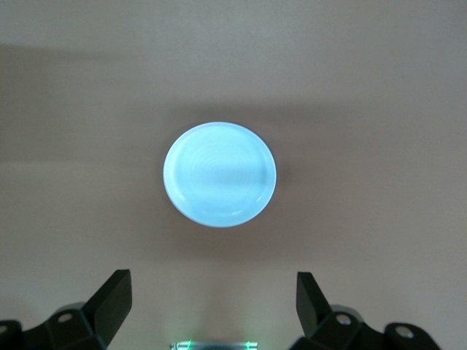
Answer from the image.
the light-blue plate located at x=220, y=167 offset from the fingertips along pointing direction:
0.32 meters
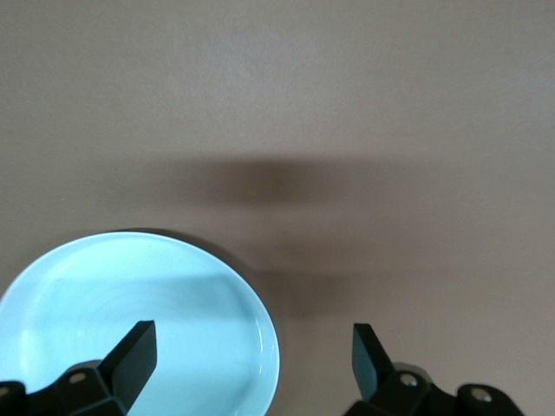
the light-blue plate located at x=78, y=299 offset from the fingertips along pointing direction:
0.06 meters
